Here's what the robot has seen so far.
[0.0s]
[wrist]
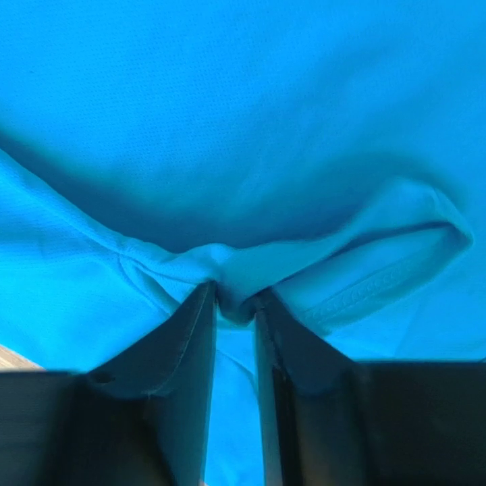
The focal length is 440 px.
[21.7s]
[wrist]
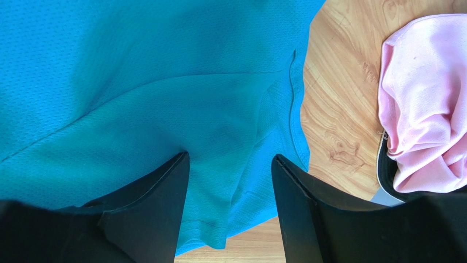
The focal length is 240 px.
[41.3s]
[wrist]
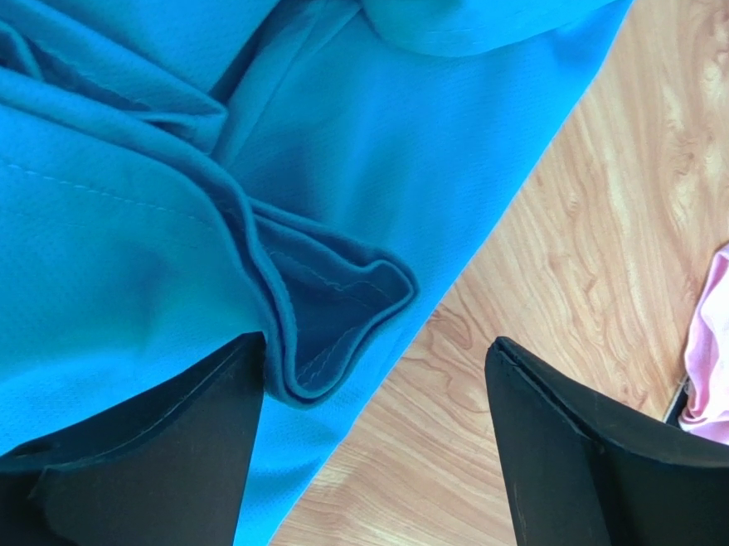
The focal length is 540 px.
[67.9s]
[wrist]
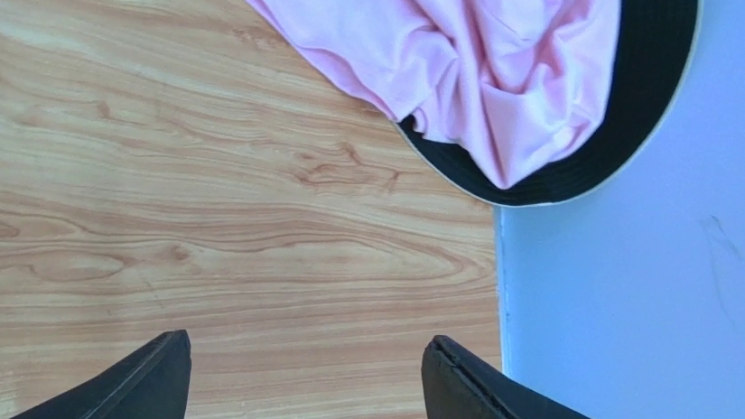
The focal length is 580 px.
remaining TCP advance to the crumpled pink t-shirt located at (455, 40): 279 millimetres
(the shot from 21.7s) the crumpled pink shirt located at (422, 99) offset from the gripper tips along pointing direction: 100 millimetres
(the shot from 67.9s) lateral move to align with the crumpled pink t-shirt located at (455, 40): 97 millimetres to the right
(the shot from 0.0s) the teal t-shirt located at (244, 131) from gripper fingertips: 74 millimetres
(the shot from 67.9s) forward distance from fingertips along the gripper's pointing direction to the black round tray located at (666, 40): 318 millimetres
